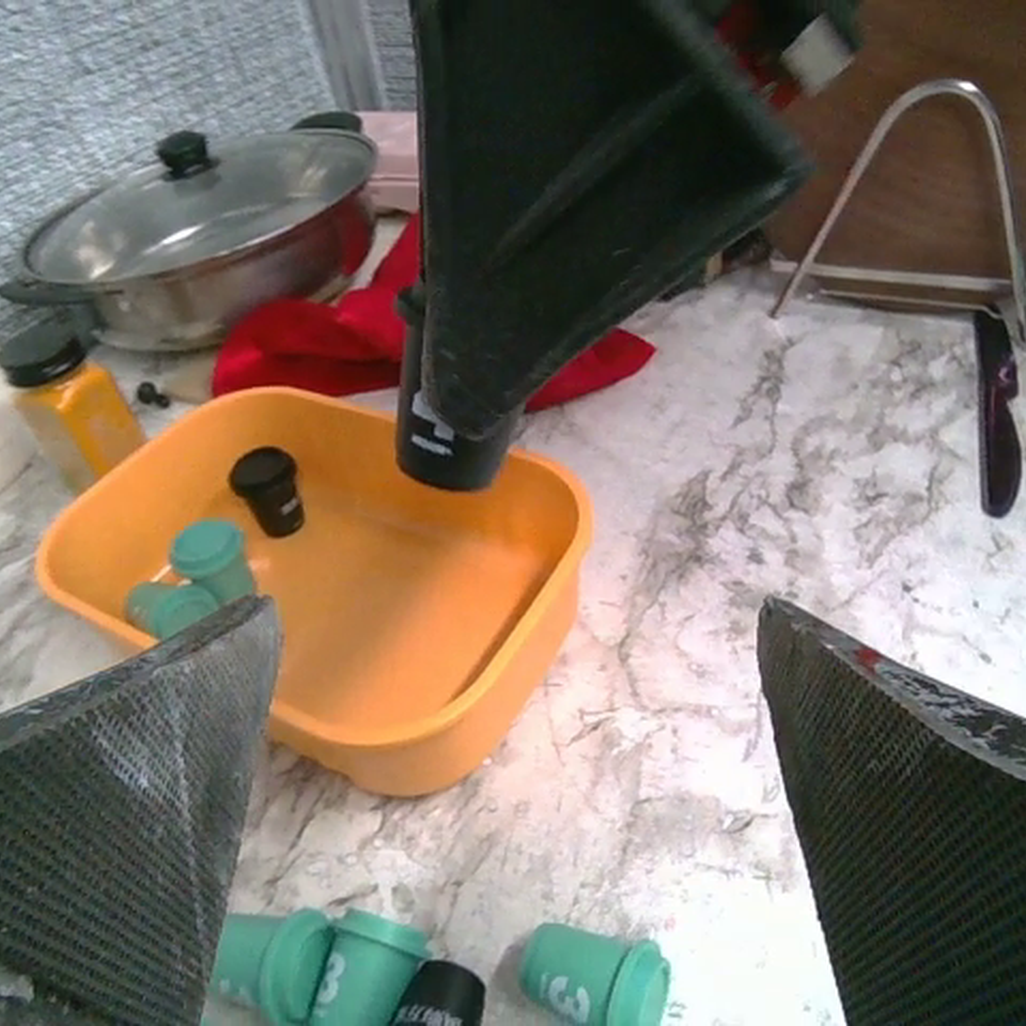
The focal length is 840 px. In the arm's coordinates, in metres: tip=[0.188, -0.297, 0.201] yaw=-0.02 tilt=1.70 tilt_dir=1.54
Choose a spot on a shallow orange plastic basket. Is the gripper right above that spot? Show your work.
Shallow orange plastic basket: pixel (428, 603)
Where the gripper would land: (570, 959)
Offset right in the picture ≈ -0.066 m
Offset up in the picture ≈ 0.176 m
Picture right, in the arm's axes = (cos(yaw), sin(yaw)) = (cos(-0.02), sin(-0.02)) = (1.000, -0.020)
Picture up, in the arm's axes = (-sin(yaw), cos(yaw)) = (0.020, 1.000)
Move = offset right × picture right + offset up × picture up = -0.066 × (1.000, -0.020) + 0.176 × (0.020, 1.000) = (-0.062, 0.177) m
Target = tip + move = (0.188, -0.297) + (-0.062, 0.177) = (0.126, -0.120) m
Distance to move = √((-0.062)² + 0.177²) = 0.188 m
Lined up (within 0.02 m)? 0.188 ≥ 0.02, so no
